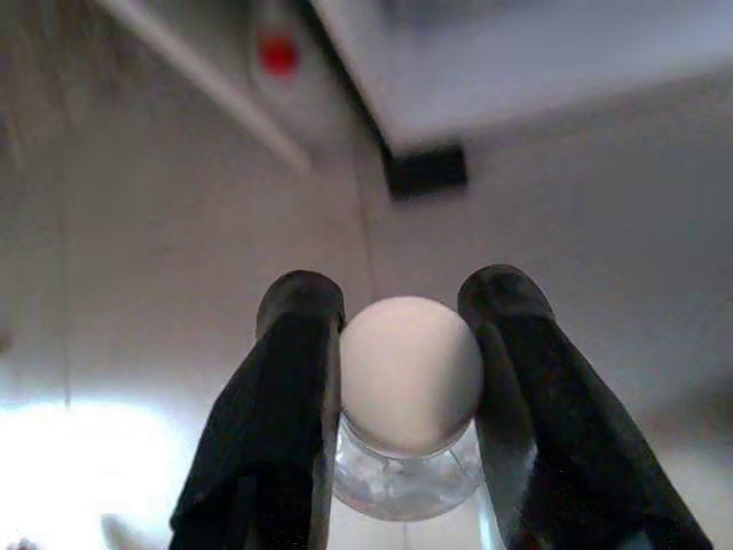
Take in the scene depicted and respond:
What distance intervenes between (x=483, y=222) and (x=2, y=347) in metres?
0.875

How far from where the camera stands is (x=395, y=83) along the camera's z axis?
1.704 feet

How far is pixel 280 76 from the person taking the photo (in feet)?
1.518

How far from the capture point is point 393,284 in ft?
2.130

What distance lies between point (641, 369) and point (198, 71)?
59.4 cm

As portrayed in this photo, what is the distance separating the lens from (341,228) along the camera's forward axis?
2.237ft

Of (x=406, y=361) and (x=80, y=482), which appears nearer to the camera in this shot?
(x=406, y=361)

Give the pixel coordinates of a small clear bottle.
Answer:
(408, 474)

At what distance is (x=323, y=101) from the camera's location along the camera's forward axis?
489 mm

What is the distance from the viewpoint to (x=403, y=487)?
9.7cm

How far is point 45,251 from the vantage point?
0.847 meters

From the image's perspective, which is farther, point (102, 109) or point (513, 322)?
point (102, 109)

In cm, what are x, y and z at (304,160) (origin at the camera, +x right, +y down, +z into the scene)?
(-8.6, -14.7, 61.4)

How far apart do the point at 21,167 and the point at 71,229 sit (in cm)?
17.7

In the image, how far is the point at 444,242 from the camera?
63.7 centimetres

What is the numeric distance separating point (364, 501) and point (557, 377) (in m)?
0.058

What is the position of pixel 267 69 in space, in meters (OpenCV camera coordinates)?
(-0.101, -0.201, 0.459)

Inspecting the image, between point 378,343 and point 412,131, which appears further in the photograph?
point 412,131
